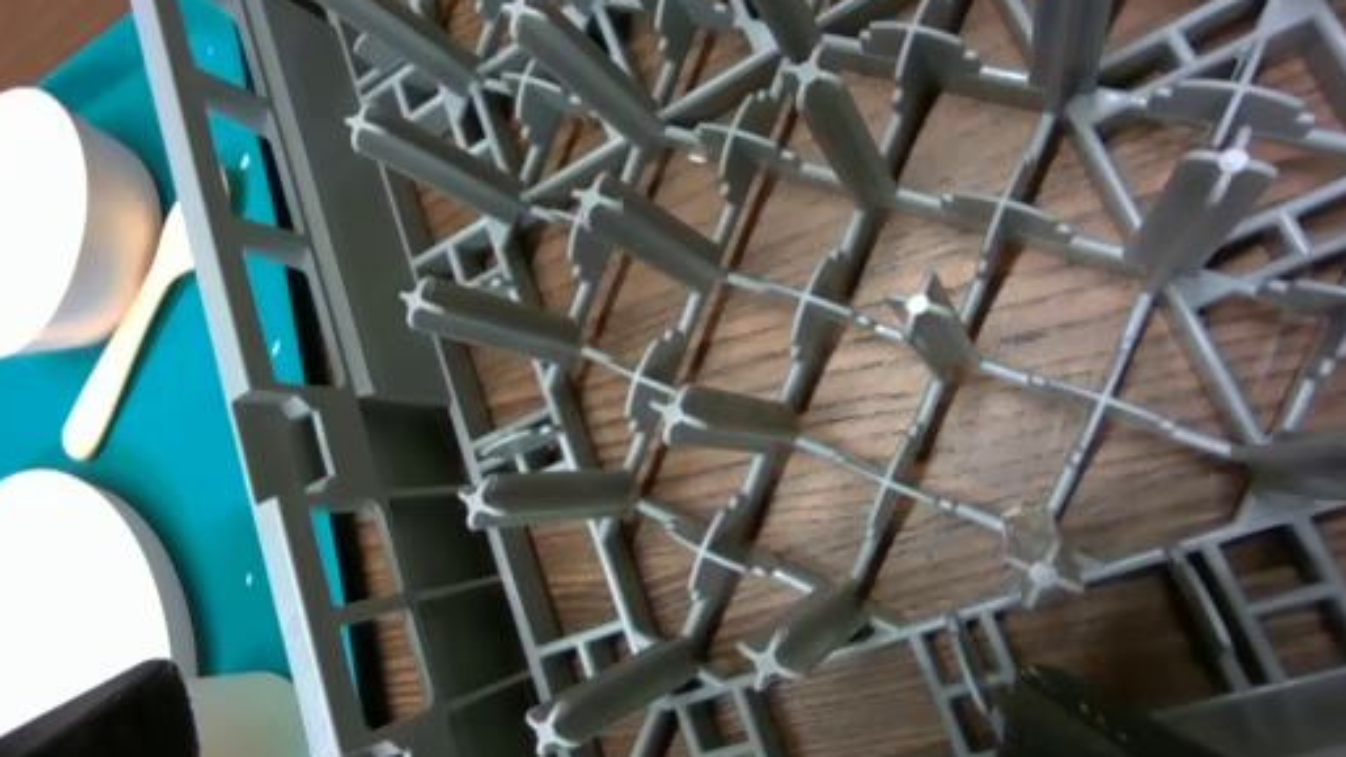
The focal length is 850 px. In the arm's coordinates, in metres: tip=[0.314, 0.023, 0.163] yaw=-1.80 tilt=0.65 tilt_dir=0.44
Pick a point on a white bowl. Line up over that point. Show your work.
White bowl: pixel (40, 234)
Spot straight below the gripper: (843, 554)
Gap right in the picture ~ -0.324 m
Gap up in the picture ~ 0.121 m
Picture right, in the arm's axes = (cos(yaw), sin(yaw)) = (cos(-1.80), sin(-1.80)) = (-0.227, -0.974)
Picture up, in the arm's axes = (-sin(yaw), cos(yaw)) = (0.974, -0.227)
Move = gap right * picture right + gap up * picture up = -0.324 * (-0.227, -0.974) + 0.121 * (0.974, -0.227) = (0.191, 0.288) m
New position = tip + move = (0.314, 0.023) + (0.191, 0.288) = (0.505, 0.311) m
Length of the move = sqrt(0.191**2 + 0.288**2) = 0.346 m
Lined up to begin with (within 0.02 m)? 0.346 >= 0.02, so no
